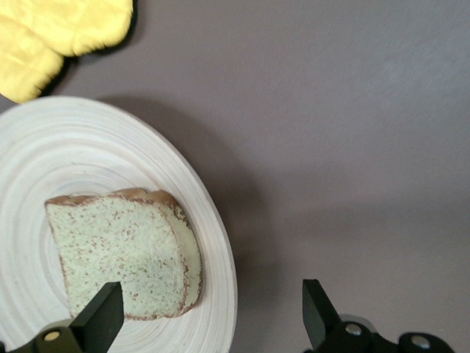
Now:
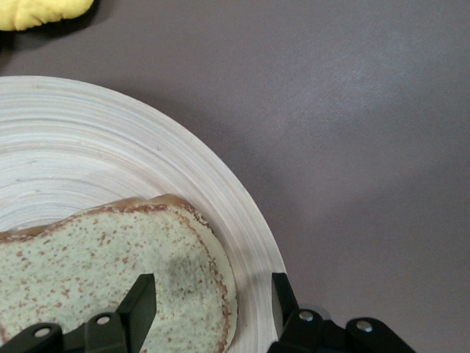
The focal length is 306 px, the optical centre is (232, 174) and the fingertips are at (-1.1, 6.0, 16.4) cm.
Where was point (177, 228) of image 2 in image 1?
[159, 219]
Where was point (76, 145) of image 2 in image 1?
[105, 146]
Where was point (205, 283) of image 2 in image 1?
[174, 260]
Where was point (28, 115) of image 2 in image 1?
[76, 122]
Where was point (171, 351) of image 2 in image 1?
[152, 299]
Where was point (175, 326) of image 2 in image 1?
[155, 284]
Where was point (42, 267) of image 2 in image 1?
[82, 225]
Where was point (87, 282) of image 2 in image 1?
[106, 241]
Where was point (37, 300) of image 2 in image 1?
[79, 245]
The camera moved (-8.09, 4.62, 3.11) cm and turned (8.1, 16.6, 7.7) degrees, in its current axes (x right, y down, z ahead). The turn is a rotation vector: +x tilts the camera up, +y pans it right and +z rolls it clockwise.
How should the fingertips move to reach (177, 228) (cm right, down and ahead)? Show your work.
Match in image 1: (159, 219)
Lens distortion: small
With the camera's turn undone = (159, 219) rotated by (-8.1, -16.6, -7.7) degrees = (62, 291)
Disparity in x = 62 - 177 = -115 px
Pixels from centre = 62 - 232 = -170 px
Depth = (focal length * move right - pixels from centre * move ahead) / disparity = (306 * (-8.09) - (-170) * 3.11) / (-115) = (-2475.54 - (-528.7)) / (-115) = -1946.84 / (-115) = 16.9 cm
Right of the camera = (x - centre x) * depth / focal length = (177 - 232) * 16.9 / 306 = -3.0 cm
Down from the camera = (y - centre y) * depth / focal length = (228 - 174) * 16.9 / 306 = 3.0 cm
Offset = (right, down, depth) - fingertips = (-3.0, 3.0, 16.9) - (-1.1, 6.0, 16.4) = (-1.9, -3.0, 0.5) cm
Between the fingers? no
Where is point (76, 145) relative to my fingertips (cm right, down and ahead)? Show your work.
Match in image 1: (105, 146)
Lens distortion: small
With the camera's turn undone = (105, 146) rotated by (-8.1, -16.6, -7.7) degrees = (-17, 216)
Disparity in x = -17 - 76 = -93 px
Pixels from centre = -17 - 232 = -249 px
Depth = (focal length * move right - pixels from centre * move ahead) / disparity = (306 * (-8.09) - (-249) * 3.11) / (-93) = (-2475.54 - (-774.39)) / (-93) = -1701.15 / (-93) = 18.3 cm
Right of the camera = (x - centre x) * depth / focal length = (76 - 232) * 18.3 / 306 = -9.3 cm
Down from the camera = (y - centre y) * depth / focal length = (145 - 174) * 18.3 / 306 = -1.7 cm
Offset = (right, down, depth) - fingertips = (-9.3, -1.7, 18.3) - (-1.1, 6.0, 16.4) = (-8.2, -7.7, 1.9) cm
Between the fingers? no
